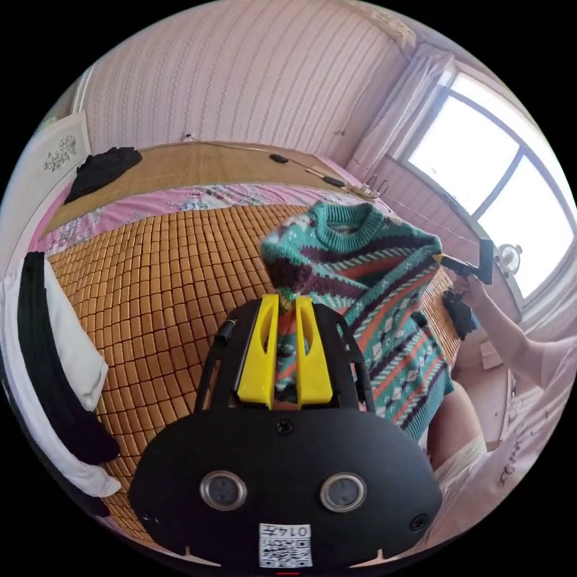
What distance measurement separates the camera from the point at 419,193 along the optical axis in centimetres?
193.0

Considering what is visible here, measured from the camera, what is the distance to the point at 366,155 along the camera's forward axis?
82.74 inches

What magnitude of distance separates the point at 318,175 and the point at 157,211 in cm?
147.1

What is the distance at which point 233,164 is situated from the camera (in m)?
1.09

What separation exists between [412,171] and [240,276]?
3184mm

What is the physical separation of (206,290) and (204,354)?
8.02 inches

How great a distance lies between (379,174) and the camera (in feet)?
7.47

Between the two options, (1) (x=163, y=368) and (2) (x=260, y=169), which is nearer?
(1) (x=163, y=368)

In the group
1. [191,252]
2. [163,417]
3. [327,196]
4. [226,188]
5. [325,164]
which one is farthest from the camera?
[325,164]

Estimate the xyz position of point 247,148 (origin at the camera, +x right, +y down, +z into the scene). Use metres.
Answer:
(-0.484, -1.624, 1.435)

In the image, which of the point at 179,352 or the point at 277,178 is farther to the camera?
the point at 277,178

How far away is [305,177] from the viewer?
1.32m

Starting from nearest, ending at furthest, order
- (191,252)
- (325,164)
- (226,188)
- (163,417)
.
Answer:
(163,417), (191,252), (226,188), (325,164)

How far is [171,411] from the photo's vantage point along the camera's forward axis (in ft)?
0.96

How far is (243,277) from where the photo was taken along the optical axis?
56.7cm

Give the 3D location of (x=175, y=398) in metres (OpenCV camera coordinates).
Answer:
(-0.288, 0.259, 0.315)

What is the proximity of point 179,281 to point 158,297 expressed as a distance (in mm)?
85

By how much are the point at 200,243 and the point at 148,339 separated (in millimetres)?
394

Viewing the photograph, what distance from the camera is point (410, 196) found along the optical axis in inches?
80.55

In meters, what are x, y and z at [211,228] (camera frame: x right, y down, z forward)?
(-0.342, -0.281, 0.645)

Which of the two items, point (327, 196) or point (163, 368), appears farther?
point (327, 196)

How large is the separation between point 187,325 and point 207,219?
1.626ft

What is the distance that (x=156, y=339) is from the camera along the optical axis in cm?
37.0
